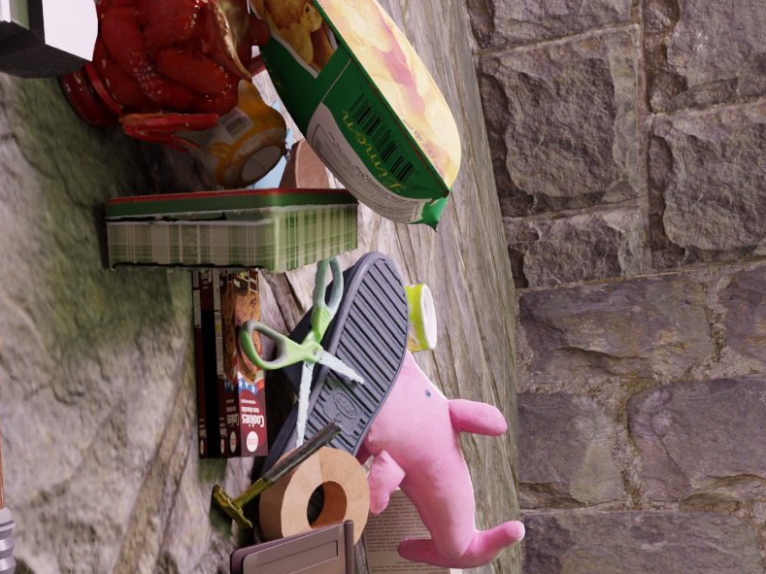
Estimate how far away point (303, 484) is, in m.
0.696
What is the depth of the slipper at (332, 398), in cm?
78.9
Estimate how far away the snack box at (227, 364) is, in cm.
65.6
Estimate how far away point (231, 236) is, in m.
0.575
